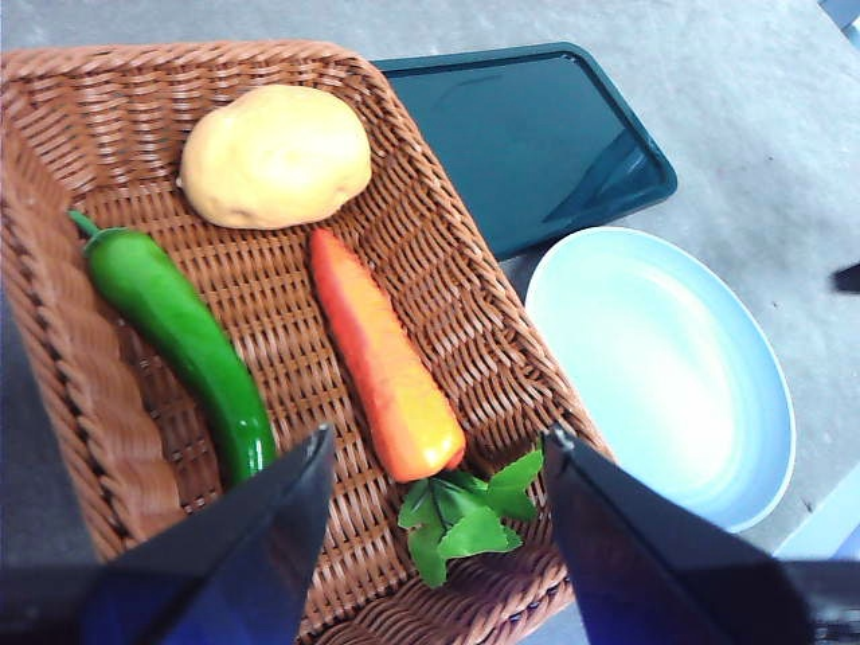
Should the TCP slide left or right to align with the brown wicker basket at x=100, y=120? The brown wicker basket at x=100, y=120? left.
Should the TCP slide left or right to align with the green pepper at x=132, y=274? The green pepper at x=132, y=274? left.
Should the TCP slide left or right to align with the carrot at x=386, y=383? The carrot at x=386, y=383? left.
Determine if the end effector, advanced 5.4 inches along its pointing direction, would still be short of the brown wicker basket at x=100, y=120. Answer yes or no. Yes
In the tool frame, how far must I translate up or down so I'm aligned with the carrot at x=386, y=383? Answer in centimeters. The up/down move of the end effector in its own frame that lines it up with the carrot at x=386, y=383 is 4.8 centimeters down.
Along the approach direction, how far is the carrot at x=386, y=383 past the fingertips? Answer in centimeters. Around 12.9 centimeters to go.
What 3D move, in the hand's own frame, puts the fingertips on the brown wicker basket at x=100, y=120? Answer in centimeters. Move the gripper 15.6 centimeters to the left, 6.1 centimeters up and 18.2 centimeters forward.
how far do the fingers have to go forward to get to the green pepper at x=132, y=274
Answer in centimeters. Approx. 12.8 centimeters.
